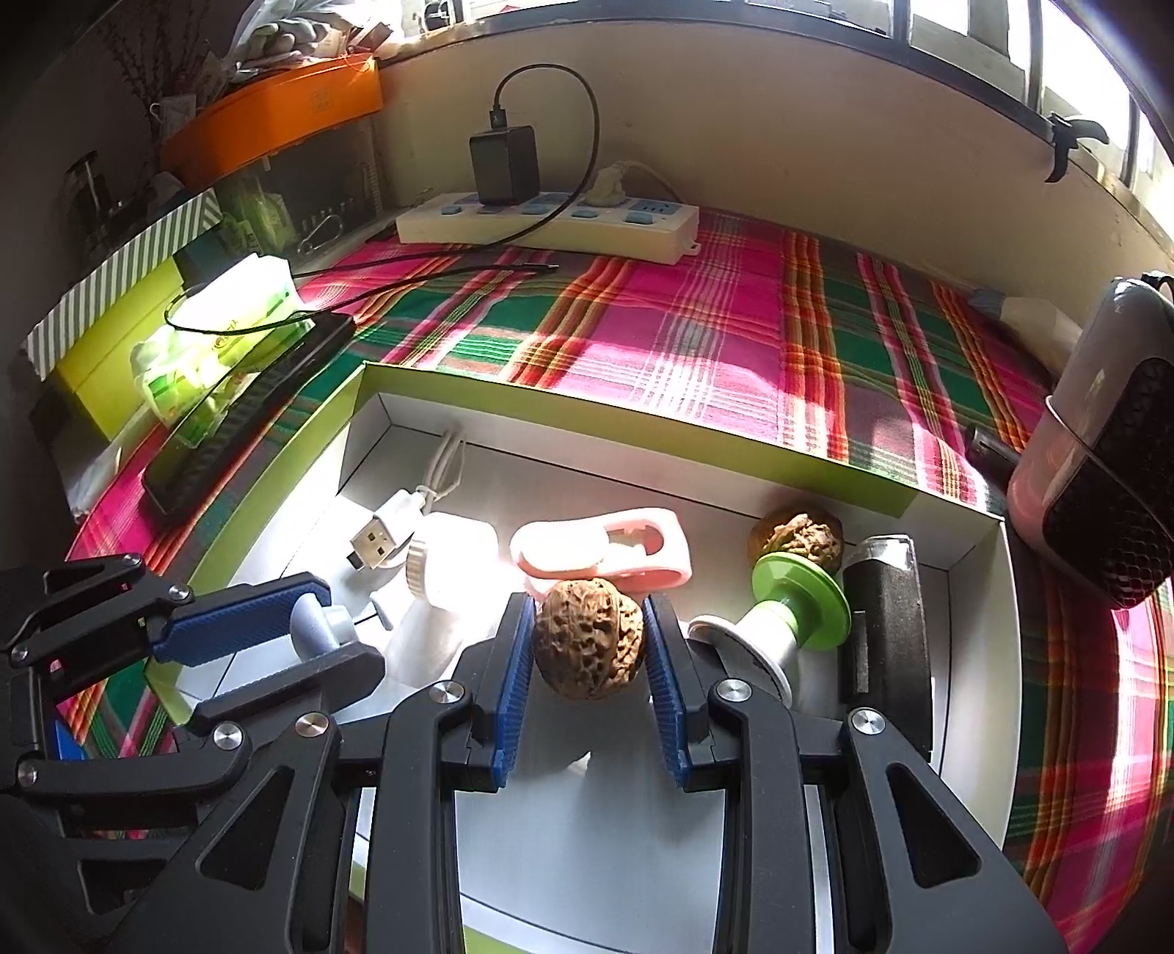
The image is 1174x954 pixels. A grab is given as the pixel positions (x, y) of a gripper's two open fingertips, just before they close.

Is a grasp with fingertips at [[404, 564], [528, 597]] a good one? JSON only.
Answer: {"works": true}

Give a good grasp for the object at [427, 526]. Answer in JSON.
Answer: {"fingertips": [[393, 611], [529, 539]]}

